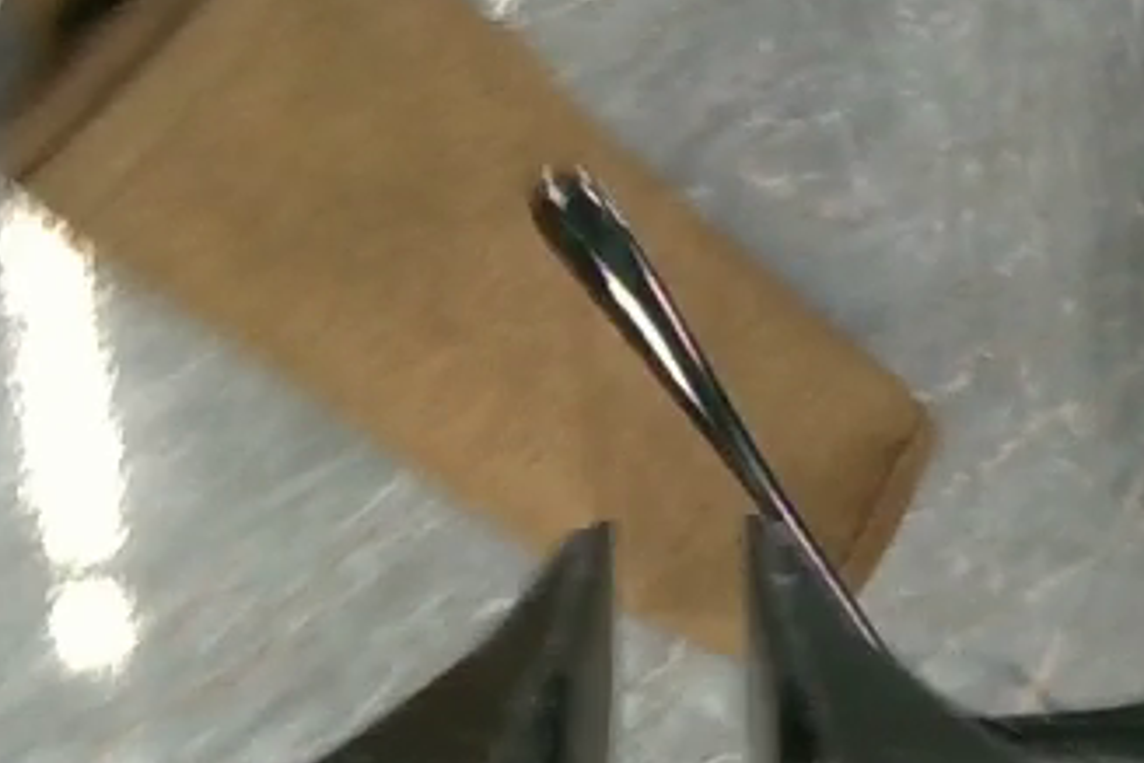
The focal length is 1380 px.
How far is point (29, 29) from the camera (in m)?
0.221
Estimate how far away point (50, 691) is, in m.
0.268
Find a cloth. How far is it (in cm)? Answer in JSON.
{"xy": [271, 113], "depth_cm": 23.0}
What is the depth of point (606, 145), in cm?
28.6
